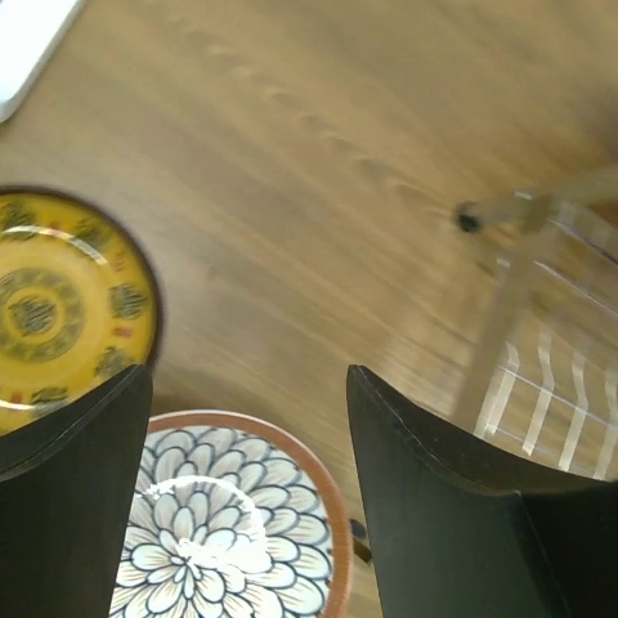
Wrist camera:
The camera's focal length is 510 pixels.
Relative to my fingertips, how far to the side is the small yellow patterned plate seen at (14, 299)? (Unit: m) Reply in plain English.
Compared with the fingertips, the small yellow patterned plate seen at (14, 299) sits off to the side by 0.142 metres to the left.
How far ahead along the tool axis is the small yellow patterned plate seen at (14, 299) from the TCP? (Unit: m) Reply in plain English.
Moving straight along its axis, the tool tip reaches the level of the small yellow patterned plate seen at (14, 299) after 0.114 metres.
